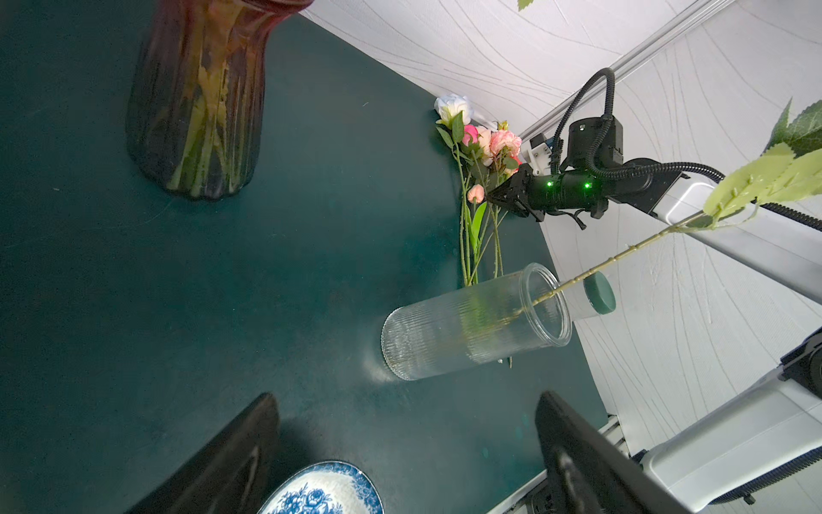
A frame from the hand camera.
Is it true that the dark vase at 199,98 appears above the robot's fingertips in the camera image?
yes

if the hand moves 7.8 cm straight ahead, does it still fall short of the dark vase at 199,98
yes

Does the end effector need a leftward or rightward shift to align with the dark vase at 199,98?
left

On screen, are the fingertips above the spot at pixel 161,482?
yes

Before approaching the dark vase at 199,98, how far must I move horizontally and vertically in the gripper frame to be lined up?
left by 15.2 cm, up by 8.5 cm

